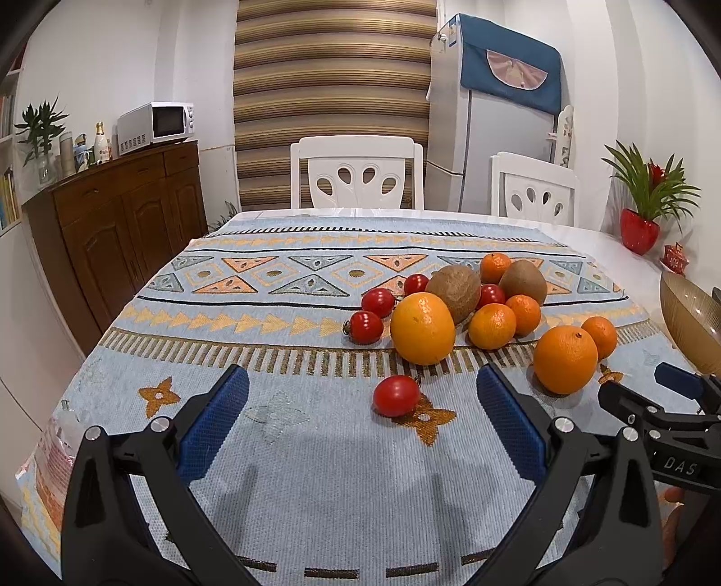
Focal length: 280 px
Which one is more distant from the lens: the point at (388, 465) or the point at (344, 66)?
point at (344, 66)
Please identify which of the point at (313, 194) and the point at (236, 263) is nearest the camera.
point at (236, 263)
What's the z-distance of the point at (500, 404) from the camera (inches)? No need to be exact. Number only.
3
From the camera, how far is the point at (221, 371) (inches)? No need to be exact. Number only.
8
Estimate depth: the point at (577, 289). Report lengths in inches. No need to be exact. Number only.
12
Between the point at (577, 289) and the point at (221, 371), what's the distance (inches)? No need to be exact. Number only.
17
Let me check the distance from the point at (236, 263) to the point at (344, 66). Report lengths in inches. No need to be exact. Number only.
67
